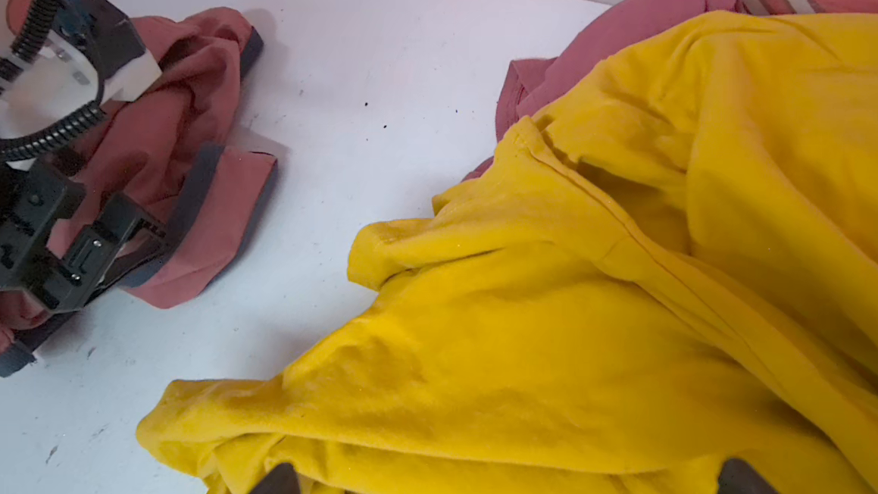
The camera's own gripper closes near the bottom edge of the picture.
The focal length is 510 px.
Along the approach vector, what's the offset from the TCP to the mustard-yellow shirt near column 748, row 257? 4.1 inches
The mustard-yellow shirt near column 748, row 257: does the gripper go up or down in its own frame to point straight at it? down
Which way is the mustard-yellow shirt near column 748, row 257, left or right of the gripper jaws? right
